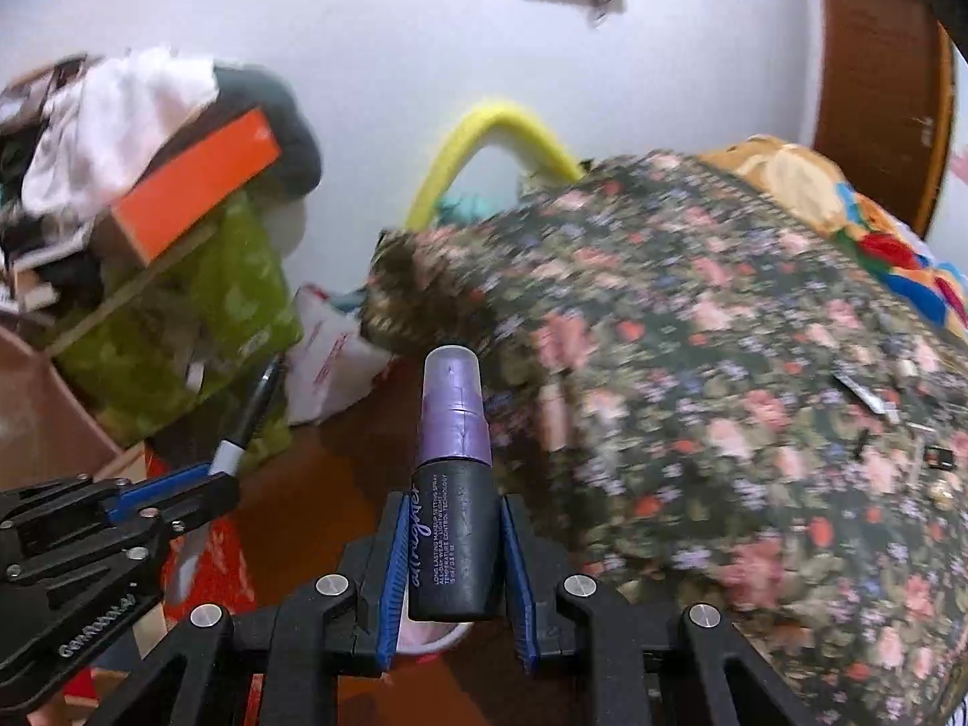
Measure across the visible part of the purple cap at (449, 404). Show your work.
Real span ≈ 1.9 cm
Edge pixels: (422, 405), (482, 404)
Span in the image = sqrt((482 - 422)^2 + (405 - 404)^2) = 60 px
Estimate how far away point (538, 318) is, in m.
0.376
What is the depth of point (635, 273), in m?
0.428
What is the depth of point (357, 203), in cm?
99.8
